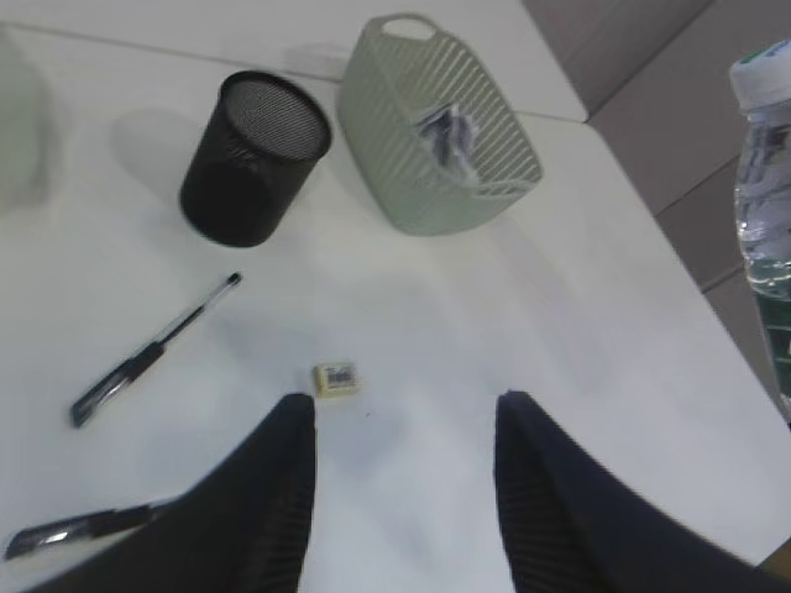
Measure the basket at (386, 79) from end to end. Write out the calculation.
Physical size ≈ 21.7 cm
Edge pixels: (366, 25), (484, 222)
Apparent size = √((484 - 366)² + (222 - 25)²) = 230 px
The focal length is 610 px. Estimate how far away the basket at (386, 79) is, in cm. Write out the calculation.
Depth = focal length · physical size / apparent size = 610 · 21.7 / 230 = 57.6 cm
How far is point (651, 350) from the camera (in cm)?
68.4
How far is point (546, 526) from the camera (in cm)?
8.8
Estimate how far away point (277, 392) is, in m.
0.423
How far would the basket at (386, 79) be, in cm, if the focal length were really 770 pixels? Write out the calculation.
Depth = focal length · physical size / apparent size = 770 · 21.7 / 230 = 72.6 cm
